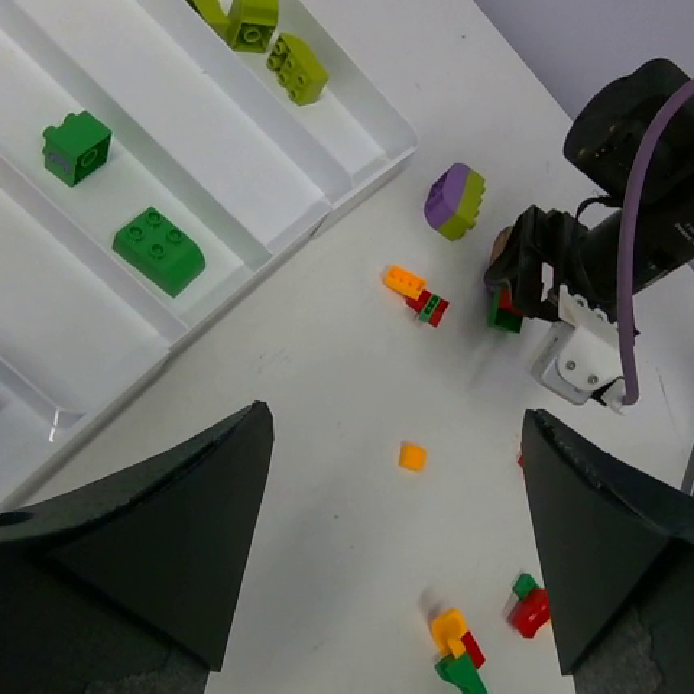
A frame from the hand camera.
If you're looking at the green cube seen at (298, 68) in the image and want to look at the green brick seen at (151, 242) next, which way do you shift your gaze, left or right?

left

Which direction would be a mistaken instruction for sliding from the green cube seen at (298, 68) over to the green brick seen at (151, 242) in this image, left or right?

right

